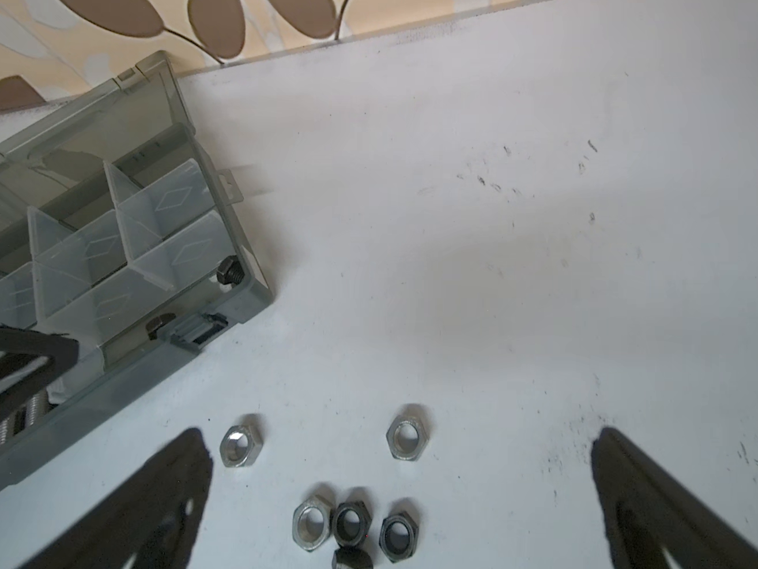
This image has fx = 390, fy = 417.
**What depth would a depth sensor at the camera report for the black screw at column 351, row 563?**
approximately 22.4 cm

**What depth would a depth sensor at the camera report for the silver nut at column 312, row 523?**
approximately 24.4 cm

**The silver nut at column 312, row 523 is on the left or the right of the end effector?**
left

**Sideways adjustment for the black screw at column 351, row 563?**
2.7 cm left

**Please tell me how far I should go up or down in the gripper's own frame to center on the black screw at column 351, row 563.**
17.3 cm down

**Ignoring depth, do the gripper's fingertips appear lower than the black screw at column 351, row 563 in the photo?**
no

